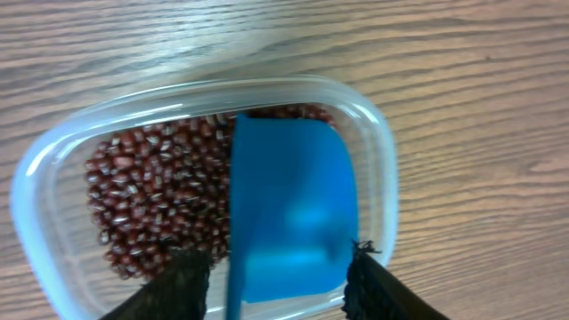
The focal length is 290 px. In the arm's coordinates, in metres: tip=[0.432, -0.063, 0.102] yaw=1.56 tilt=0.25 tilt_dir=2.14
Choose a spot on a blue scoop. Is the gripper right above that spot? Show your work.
Blue scoop: at (293, 204)
Spot straight below the gripper: (268, 225)
Gap right in the image ≈ 0.012 m
Gap up in the image ≈ 0.007 m
Image right, in the arm's axes = (cos(yaw), sin(yaw)) = (cos(1.56), sin(1.56)) = (0.011, 1.000)
Image up, in the arm's axes = (-sin(yaw), cos(yaw)) = (-1.000, 0.011)
Move = gap right · image right + gap up · image up = 0.012 · (0.011, 1.000) + 0.007 · (-1.000, 0.011) = (-0.007, 0.012) m
New position = tip + move = (0.432, -0.063) + (-0.007, 0.012) = (0.425, -0.051) m
Length of the move = √((-0.007)² + 0.012²) = 0.014 m
Lined up (within 0.02 m)? 0.014 < 0.02, so yes
